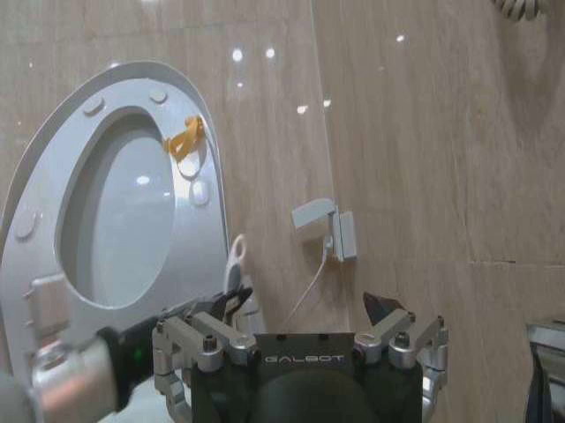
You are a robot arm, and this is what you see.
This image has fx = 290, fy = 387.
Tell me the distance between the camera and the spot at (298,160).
88.2 centimetres
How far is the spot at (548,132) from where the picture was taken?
21.6 centimetres
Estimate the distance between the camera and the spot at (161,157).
58.1 centimetres
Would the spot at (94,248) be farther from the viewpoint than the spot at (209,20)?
no
